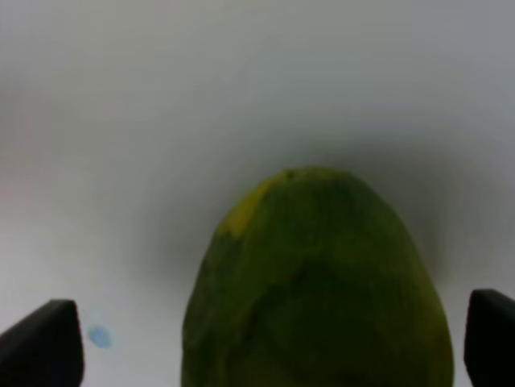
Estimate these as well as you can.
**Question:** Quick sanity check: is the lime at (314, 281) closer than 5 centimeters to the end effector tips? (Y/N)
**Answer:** Y

